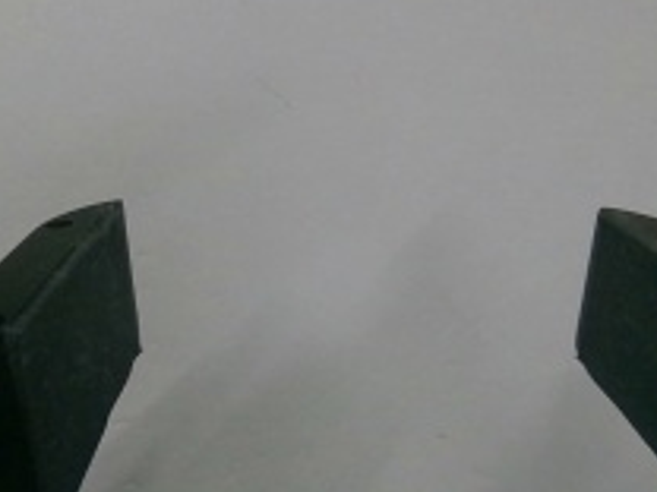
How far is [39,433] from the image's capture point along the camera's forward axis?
2.88 inches

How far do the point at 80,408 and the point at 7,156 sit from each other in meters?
0.087

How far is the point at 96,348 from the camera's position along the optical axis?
0.291ft

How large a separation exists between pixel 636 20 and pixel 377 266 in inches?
4.39

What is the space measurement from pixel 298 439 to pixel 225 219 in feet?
0.164

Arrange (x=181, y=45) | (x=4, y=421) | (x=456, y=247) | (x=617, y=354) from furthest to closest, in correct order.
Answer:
(x=181, y=45) → (x=456, y=247) → (x=617, y=354) → (x=4, y=421)

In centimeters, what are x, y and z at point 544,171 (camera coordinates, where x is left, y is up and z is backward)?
(-5.0, 1.7, -16.2)

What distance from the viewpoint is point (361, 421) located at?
0.126 meters

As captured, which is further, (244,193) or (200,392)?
(244,193)

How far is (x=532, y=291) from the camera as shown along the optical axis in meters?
0.144

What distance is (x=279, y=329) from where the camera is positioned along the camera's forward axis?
13.4 cm

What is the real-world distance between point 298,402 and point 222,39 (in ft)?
0.317

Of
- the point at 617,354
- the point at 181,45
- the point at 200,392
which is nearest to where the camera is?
the point at 617,354

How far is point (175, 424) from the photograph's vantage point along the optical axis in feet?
0.402

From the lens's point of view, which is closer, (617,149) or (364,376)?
(364,376)

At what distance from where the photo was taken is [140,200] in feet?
0.482

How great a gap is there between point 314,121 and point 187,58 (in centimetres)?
3.6

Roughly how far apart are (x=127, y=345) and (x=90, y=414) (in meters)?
0.015

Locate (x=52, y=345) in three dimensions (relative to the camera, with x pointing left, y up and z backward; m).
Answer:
(0.032, -0.011, -0.077)

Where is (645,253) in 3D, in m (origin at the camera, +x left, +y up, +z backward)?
(-0.042, -0.001, -0.091)

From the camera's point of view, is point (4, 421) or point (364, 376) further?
point (364, 376)

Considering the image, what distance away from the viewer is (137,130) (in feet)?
0.514

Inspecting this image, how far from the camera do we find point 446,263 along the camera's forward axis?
146mm
